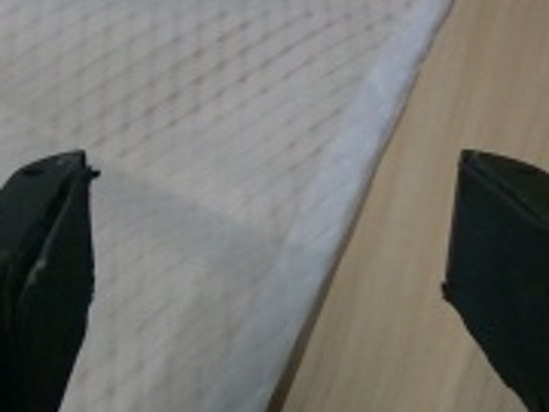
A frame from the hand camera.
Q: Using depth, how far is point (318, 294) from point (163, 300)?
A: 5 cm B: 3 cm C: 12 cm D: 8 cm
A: B
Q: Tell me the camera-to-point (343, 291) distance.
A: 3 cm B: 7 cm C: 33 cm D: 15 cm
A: D
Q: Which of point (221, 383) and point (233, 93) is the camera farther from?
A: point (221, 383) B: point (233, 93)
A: B
